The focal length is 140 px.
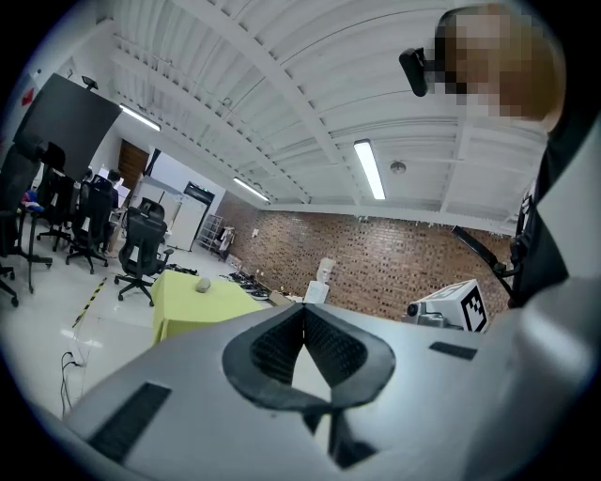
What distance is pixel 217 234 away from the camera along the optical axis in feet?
21.213

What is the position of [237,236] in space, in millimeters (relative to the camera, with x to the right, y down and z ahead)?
(-2754, -37, 5735)

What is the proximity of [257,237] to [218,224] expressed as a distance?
3.562m

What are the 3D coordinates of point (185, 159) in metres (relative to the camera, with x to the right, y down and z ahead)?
(-3.217, -2.162, 2.974)

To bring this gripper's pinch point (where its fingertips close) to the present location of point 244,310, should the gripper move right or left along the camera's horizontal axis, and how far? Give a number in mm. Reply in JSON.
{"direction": "left", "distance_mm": 341}

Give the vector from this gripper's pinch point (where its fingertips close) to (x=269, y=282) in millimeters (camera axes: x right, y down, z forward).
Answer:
(-890, 1207, 3680)

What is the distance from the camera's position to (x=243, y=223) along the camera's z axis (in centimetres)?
578.9

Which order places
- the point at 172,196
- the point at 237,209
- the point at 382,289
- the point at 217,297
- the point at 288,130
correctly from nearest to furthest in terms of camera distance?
the point at 217,297
the point at 288,130
the point at 382,289
the point at 172,196
the point at 237,209

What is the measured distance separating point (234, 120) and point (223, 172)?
2090 mm

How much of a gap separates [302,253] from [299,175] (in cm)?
186.3

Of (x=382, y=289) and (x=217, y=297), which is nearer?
(x=217, y=297)

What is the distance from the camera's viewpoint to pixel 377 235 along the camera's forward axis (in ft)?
8.420

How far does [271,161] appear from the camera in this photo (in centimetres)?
281.8

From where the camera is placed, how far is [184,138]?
8.132 feet

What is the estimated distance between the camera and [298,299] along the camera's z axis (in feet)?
9.258

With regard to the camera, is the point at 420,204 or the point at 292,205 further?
the point at 292,205

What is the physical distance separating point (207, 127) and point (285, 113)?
6.044ft

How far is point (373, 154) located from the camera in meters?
1.367

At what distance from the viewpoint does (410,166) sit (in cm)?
168.9

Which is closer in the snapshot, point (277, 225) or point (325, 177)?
point (325, 177)

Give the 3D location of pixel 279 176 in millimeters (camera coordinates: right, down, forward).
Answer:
(-512, -1405, 3088)

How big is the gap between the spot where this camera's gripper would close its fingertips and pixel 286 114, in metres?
2.303

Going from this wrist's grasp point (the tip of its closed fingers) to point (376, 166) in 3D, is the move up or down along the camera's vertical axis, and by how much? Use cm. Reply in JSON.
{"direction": "up", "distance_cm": 91.9}

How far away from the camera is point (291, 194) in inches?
169.70

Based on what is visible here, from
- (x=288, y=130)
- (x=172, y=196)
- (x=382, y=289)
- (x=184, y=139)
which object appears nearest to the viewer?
(x=288, y=130)

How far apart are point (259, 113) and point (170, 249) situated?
2.271 m

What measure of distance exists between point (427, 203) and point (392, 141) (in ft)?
5.103
